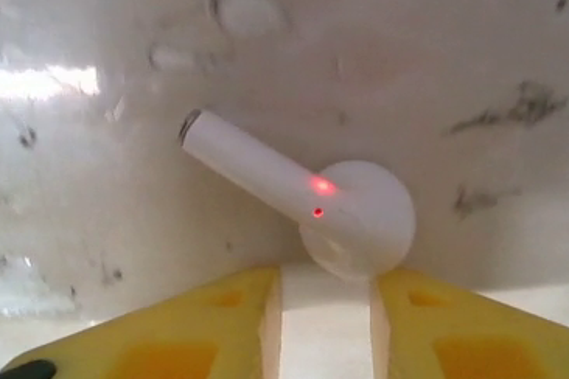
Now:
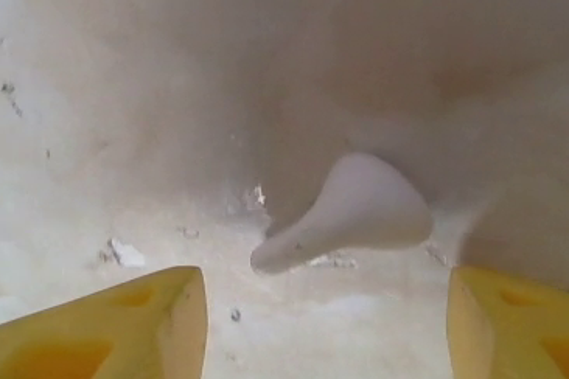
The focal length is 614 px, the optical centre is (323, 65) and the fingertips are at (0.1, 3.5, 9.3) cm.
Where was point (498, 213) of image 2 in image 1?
[433, 20]
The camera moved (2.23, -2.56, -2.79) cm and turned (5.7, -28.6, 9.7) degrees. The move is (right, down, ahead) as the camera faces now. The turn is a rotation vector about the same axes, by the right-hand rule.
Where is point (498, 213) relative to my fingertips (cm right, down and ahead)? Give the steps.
In image 1: (433, 20)
Lens distortion: small
Corrected for the turn = (433, 20) rotated by (-5.7, 28.6, -9.7) degrees = (806, 25)
Shift in x = 806 - 498 = 308 px
Pixels from centre = 806 - 323 = 483 px
Depth = (focal length · move right - pixels from centre · move ahead) / shift = (614 · 2.23 - 483 · (-2.79)) / 308 = (1369.22 - (-1347.57)) / 308 = 2716.79 / 308 = 8.8 cm
Right of the camera = (x - centre x) · depth / focal length = (498 - 323) · 8.8 / 614 = 2.5 cm
Down from the camera = (y - centre y) · depth / focal length = (213 - 65) · 8.8 / 614 = 2.1 cm
Offset = (right, down, depth) - fingertips = (2.5, 2.1, 8.8) - (0.1, 3.5, 9.3) = (2.4, -1.4, -0.5) cm
Between the fingers? maybe
